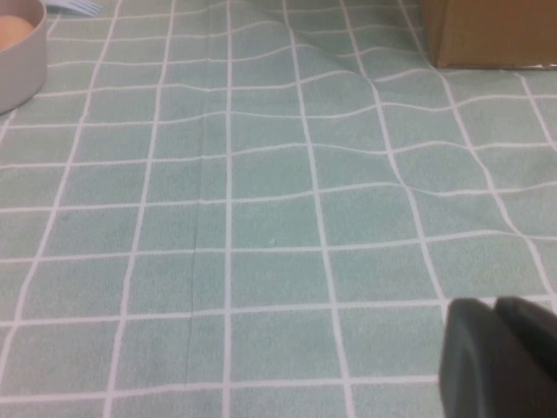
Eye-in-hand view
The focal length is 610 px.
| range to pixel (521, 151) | 35.7 centimeters |
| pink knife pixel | no pink knife in view |
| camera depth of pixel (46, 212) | 33.2 centimeters |
